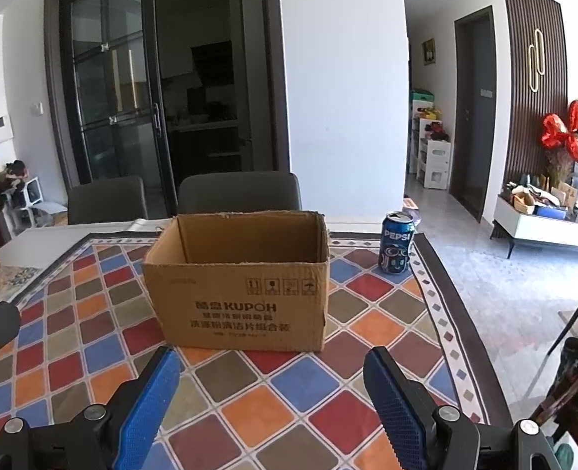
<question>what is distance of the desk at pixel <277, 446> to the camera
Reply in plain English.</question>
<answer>Looks like 27.5 cm.</answer>
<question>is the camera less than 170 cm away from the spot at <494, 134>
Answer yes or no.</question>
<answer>No</answer>
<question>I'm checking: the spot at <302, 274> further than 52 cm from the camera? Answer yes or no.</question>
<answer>No</answer>
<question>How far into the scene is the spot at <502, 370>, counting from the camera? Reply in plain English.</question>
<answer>Roughly 108.4 cm from the viewpoint.</answer>
